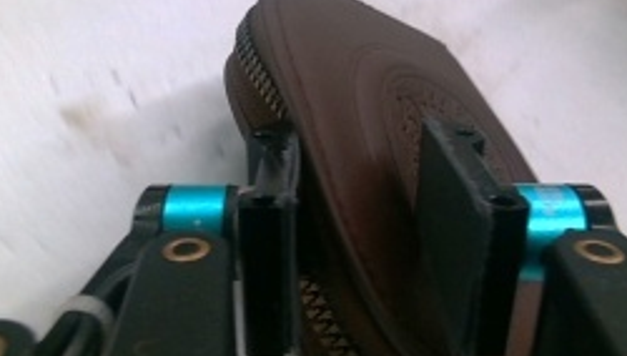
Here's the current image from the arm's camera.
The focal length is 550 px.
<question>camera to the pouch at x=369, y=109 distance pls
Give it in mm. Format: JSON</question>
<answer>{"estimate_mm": 132}</answer>
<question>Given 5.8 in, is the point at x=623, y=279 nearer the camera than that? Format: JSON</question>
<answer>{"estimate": true}</answer>
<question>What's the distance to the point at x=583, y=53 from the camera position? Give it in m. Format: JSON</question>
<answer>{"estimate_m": 0.269}</answer>
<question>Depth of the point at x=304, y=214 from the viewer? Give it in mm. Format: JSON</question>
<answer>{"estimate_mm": 98}</answer>
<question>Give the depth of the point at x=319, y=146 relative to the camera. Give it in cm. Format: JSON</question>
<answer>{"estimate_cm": 10.4}</answer>
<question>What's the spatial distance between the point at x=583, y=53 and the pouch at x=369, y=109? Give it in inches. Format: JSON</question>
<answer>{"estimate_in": 7.4}</answer>
